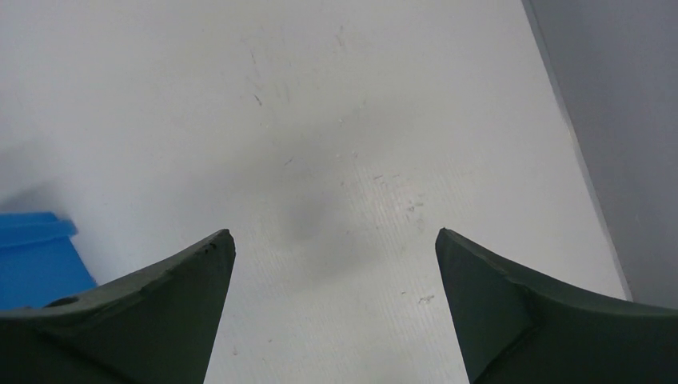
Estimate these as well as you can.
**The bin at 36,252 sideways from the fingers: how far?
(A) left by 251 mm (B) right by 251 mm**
(A)

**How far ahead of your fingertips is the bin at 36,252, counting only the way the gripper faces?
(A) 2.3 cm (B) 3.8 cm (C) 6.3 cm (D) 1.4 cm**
(C)

